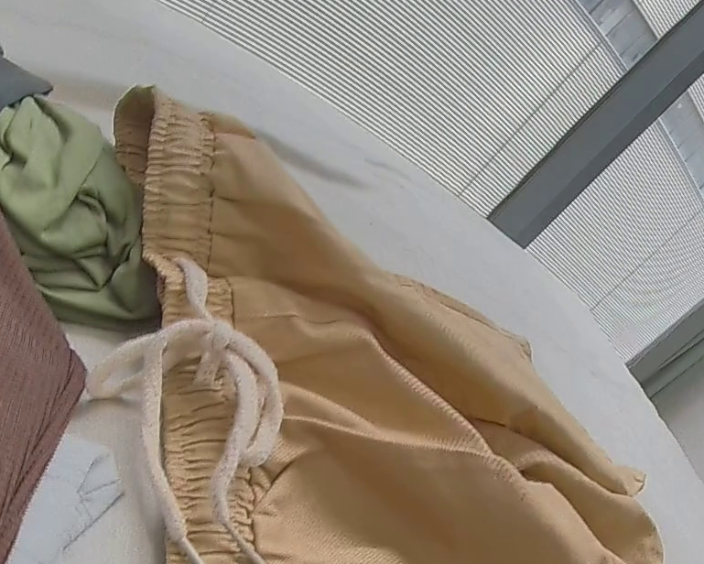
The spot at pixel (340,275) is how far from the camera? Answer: It's roughly 0.213 m from the lens.
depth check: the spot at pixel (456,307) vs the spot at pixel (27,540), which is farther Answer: My answer is the spot at pixel (456,307).
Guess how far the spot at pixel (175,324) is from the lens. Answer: Depth: 0.163 m.
